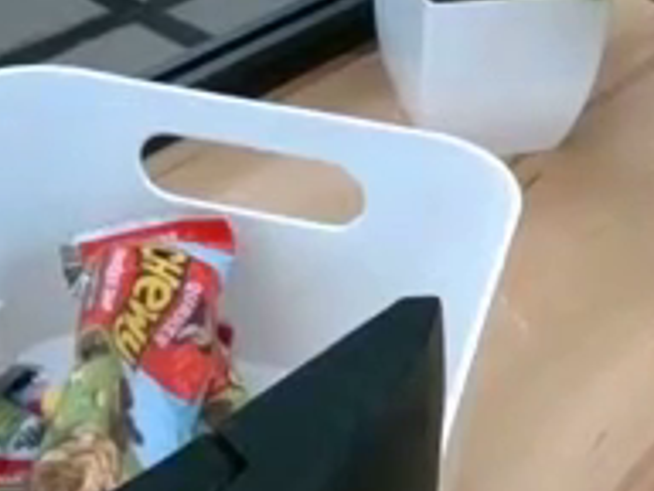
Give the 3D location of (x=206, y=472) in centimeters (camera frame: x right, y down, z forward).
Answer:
(-0.7, 1.4, 7.3)

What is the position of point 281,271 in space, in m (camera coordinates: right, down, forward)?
(-0.010, 0.006, 0.288)

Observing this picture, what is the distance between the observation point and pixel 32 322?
30.0 centimetres

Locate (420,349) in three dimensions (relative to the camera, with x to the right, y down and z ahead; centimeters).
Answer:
(0.8, 0.8, 9.2)

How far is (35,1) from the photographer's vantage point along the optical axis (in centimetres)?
252.9

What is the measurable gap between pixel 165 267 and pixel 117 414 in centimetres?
3.9

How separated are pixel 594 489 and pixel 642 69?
223 millimetres

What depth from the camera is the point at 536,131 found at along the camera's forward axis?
0.387 metres

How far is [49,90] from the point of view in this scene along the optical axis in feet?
0.915

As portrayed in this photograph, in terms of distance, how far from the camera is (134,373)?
0.813 ft

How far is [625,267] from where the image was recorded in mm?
345

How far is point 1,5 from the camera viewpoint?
251.1 cm

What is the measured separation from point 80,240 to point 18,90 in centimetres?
3.9

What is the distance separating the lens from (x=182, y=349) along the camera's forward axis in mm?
259

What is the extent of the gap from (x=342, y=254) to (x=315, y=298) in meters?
0.017

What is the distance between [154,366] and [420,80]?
0.159 metres

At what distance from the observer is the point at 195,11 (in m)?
2.494
